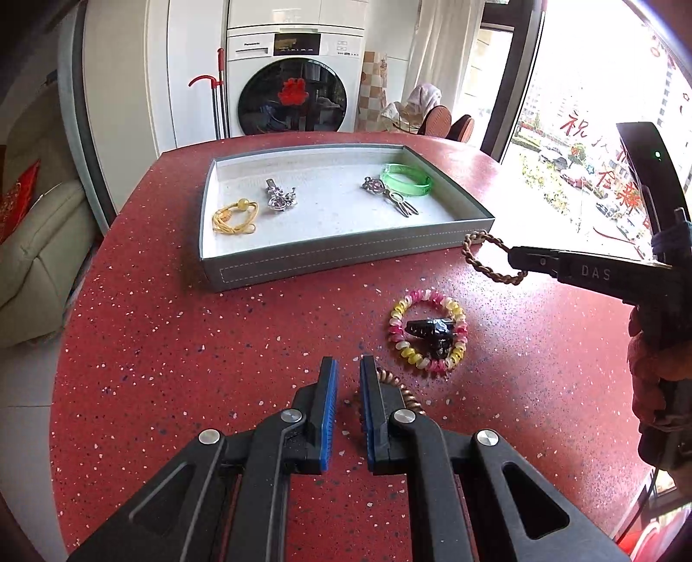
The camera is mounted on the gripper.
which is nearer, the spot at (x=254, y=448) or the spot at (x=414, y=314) The spot at (x=254, y=448).
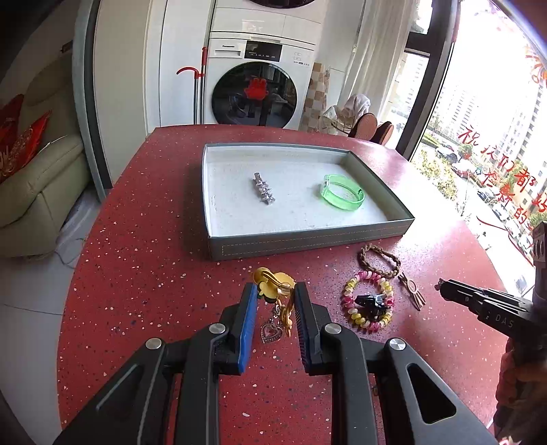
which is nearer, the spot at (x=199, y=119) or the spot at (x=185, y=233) The spot at (x=185, y=233).
